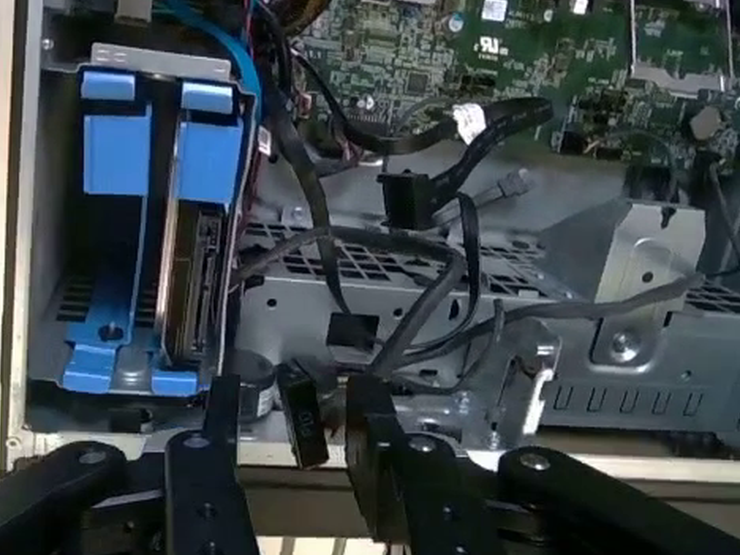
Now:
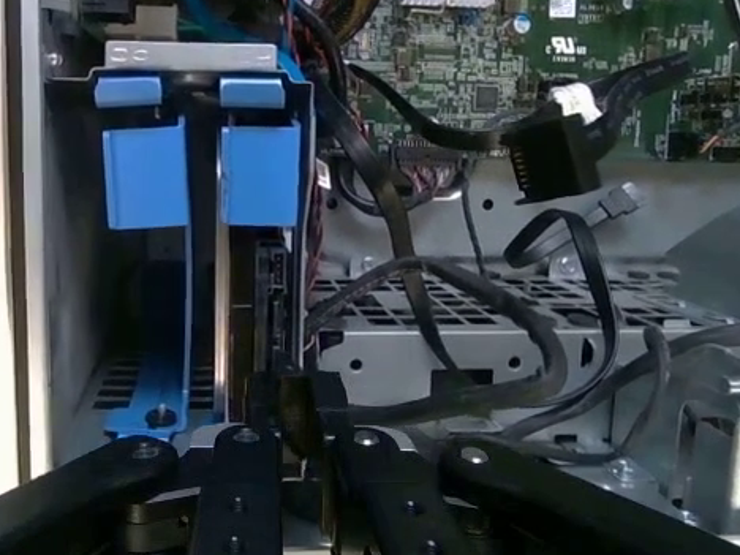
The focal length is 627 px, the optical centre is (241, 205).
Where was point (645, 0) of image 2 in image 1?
[564, 14]
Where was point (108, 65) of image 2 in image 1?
[93, 62]
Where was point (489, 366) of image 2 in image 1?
[377, 313]
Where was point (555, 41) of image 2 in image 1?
[483, 41]
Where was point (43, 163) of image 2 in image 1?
[36, 140]
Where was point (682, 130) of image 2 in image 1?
[575, 130]
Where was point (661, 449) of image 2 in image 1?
[490, 386]
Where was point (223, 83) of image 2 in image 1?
[185, 88]
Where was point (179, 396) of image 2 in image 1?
[127, 316]
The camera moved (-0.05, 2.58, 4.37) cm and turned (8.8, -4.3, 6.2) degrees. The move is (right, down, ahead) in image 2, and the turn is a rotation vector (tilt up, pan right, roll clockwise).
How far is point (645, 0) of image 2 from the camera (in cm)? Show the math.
Same point in image 1: (564, 14)
Lens distortion: small
Without the rotation = (564, 14) rotated by (-8.8, 4.3, -6.2) degrees = (594, 74)
Shift in y = 74 − 0 = 74 px
Pixels from centre = 74 − 205 = -131 px
Depth = (focal length × move down − pixels from centre × move ahead) ÷ shift = (627 × 2.58 − (-131) × 4.37) ÷ 74 = (1617.66 − (-572.47)) ÷ 74 = 2190.13 ÷ 74 = 29.6 cm
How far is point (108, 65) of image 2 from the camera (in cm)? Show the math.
Same point in image 1: (93, 62)
Lens distortion: small
Without the rotation = (93, 62) rotated by (-8.8, 4.3, -6.2) degrees = (136, 175)
Shift in y = 175 − 65 = 110 px
Pixels from centre = 175 − 205 = -30 px
Depth = (focal length × move down − pixels from centre × move ahead) ÷ shift = (627 × 2.58 − (-30) × 4.37) ÷ 110 = (1617.66 − (-131.1)) ÷ 110 = 1748.76 ÷ 110 = 15.9 cm
